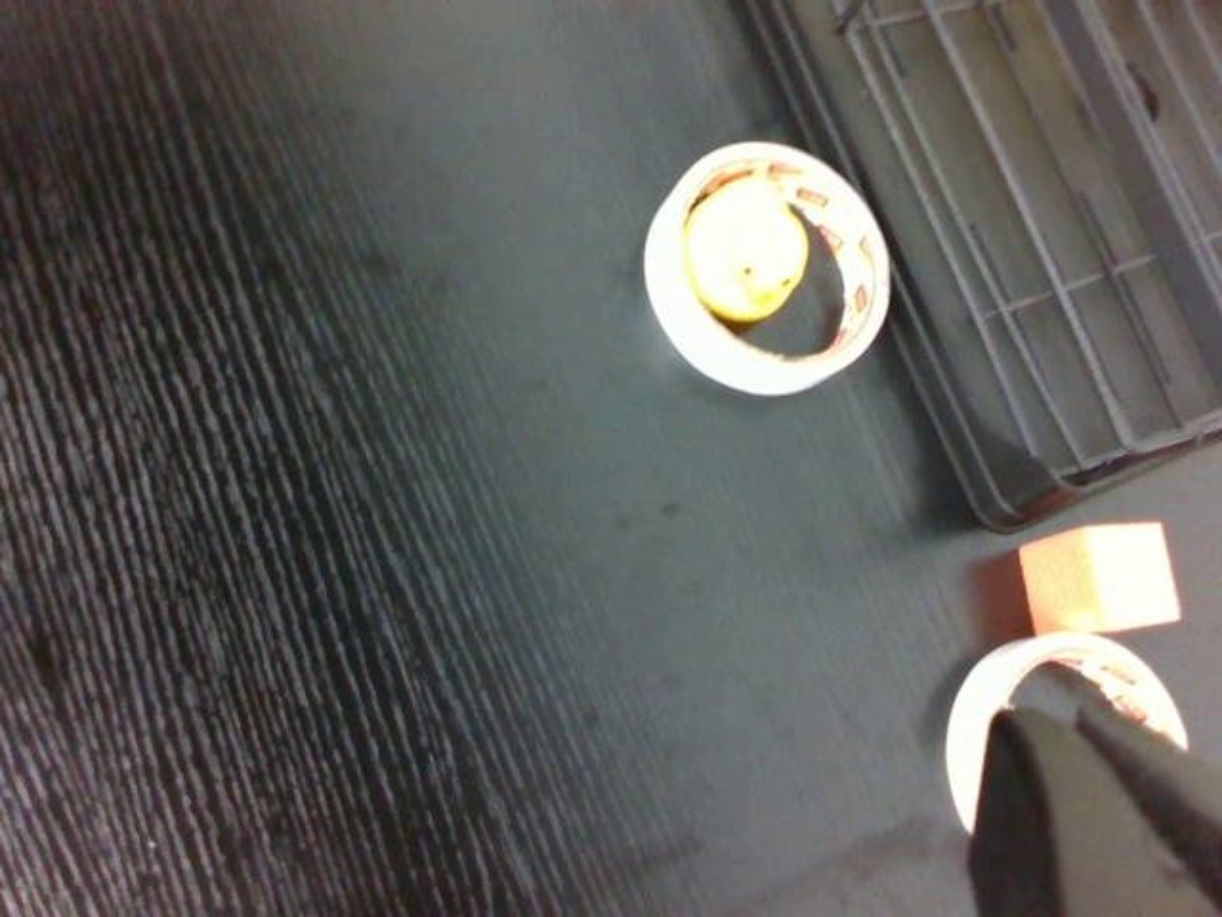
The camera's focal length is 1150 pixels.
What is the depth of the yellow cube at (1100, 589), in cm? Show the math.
Real size: about 3.8 cm
Edge pixels: (1090, 526), (1107, 631)
Size in pixels = sqrt((1107 - 1090)^2 + (631 - 526)^2) = 106 px
Distance = focal length * real size / size in pixels = 1150 * 3.8 / 106 = 41.2 cm
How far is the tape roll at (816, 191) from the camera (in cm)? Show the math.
Real size: about 9.1 cm
Edge pixels: (678, 183), (854, 358)
Size in pixels = sqrt((854 - 678)^2 + (358 - 183)^2) = 248 px
Distance = focal length * real size / size in pixels = 1150 * 9.1 / 248 = 42.2 cm
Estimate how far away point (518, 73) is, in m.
0.43
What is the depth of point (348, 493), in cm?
37.2
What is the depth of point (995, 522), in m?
0.45
